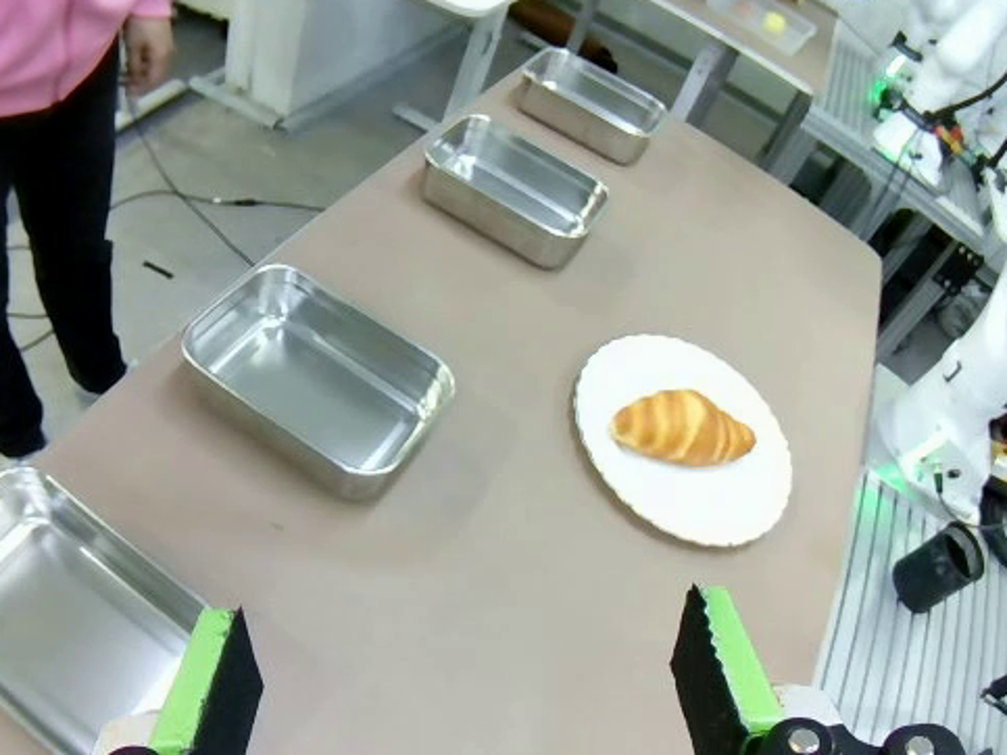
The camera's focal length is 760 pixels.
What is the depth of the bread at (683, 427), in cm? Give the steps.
Physical span ≈ 6.6 cm
Endpoints: (683, 388), (683, 464)
Apparent span = 464 - 388 = 76 px
Distance from the camera = focal length · physical span / apparent span = 760 · 6.6 / 76 = 66.0 cm
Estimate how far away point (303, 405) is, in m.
0.573
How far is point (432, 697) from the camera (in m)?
0.477
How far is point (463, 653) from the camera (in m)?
0.500
